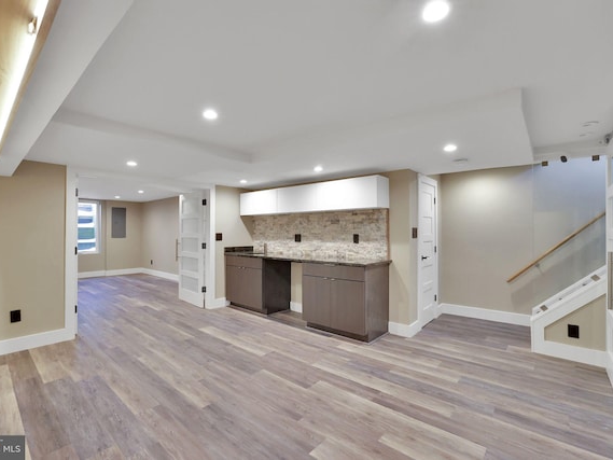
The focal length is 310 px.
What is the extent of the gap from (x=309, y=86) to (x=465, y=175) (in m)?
3.87

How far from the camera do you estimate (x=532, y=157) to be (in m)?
3.50

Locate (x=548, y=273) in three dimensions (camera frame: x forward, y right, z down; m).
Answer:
(4.10, 3.12, 0.56)

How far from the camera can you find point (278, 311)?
5172 mm

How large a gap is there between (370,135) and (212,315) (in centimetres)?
374

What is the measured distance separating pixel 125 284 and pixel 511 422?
7699 millimetres

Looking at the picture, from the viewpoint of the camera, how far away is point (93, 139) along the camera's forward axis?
2697 mm

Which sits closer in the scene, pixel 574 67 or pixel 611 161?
pixel 574 67

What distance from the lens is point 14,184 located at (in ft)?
11.3

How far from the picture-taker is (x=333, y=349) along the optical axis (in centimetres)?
358

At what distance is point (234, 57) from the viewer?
1686mm

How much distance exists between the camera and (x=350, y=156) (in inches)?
133

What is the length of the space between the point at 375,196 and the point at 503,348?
232 centimetres

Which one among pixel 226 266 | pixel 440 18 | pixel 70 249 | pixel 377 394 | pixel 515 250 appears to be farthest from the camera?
pixel 226 266

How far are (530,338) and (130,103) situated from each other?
5053 mm

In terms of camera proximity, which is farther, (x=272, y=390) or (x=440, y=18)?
(x=272, y=390)

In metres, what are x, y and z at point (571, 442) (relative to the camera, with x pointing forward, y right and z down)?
(2.10, 1.74, 1.40)

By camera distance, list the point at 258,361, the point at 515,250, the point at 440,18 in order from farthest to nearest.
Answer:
the point at 515,250 → the point at 258,361 → the point at 440,18

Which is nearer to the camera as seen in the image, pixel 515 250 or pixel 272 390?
pixel 272 390

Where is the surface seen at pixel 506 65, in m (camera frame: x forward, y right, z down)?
(1.80, 1.14, -0.94)

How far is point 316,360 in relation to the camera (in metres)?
3.28

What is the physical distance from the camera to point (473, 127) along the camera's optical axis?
8.14 feet

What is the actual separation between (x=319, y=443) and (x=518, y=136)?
2872mm
